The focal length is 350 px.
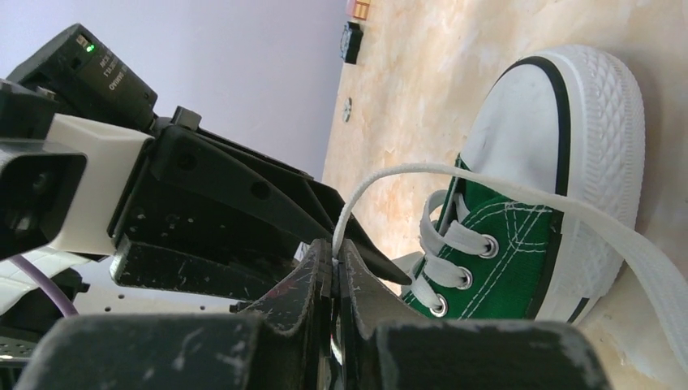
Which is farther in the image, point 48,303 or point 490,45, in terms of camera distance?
point 48,303

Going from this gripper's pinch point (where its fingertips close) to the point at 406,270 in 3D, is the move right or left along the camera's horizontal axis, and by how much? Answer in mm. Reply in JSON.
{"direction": "right", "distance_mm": 36}

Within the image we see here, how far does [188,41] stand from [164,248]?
0.594 metres

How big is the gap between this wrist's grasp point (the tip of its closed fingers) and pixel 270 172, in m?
0.053

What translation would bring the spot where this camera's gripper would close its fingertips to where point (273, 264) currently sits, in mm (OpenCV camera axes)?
(-33, 14, 34)

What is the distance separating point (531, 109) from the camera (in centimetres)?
13.0

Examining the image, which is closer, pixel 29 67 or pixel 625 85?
pixel 625 85

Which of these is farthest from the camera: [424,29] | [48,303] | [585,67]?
[48,303]

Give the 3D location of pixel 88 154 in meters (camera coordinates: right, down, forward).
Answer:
(-0.103, -0.017, 0.139)

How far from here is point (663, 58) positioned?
4.98 inches

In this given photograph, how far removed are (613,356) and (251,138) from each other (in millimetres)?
673

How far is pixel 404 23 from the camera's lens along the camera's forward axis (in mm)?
373

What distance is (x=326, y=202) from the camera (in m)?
0.200

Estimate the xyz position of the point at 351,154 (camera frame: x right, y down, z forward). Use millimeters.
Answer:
(11, -63, 519)

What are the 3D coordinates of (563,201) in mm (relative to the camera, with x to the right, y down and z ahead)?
(74, 1, 117)

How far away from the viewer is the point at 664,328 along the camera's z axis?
11.7 centimetres

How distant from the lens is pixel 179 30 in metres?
0.615

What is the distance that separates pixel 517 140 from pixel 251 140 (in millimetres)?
640

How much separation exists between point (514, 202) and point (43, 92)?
216mm

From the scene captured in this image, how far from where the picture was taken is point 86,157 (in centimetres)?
13.8

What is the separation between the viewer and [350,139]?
54.1 centimetres

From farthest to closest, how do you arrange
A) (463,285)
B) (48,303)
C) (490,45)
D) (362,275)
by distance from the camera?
(48,303) → (490,45) → (463,285) → (362,275)

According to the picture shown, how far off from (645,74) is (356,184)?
1.206ft

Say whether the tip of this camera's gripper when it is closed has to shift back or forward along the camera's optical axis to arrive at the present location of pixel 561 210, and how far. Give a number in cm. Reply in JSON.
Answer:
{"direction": "back", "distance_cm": 2.9}

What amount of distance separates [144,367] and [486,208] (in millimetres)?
132

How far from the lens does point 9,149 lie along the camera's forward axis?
113mm

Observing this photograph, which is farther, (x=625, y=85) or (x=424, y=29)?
(x=424, y=29)
